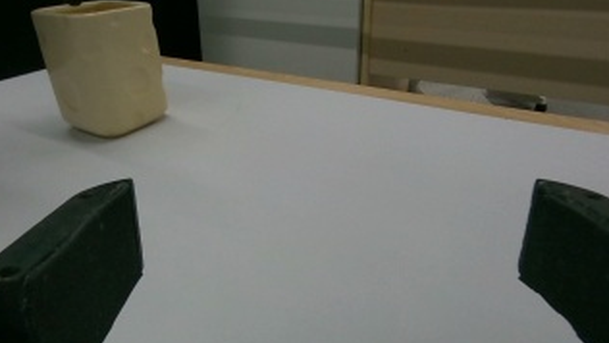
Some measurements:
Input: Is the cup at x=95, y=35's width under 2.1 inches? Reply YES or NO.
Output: NO
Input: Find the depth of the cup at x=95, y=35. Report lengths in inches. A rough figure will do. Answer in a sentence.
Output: Along the camera's viewing axis, the cup at x=95, y=35 is 13 inches out.
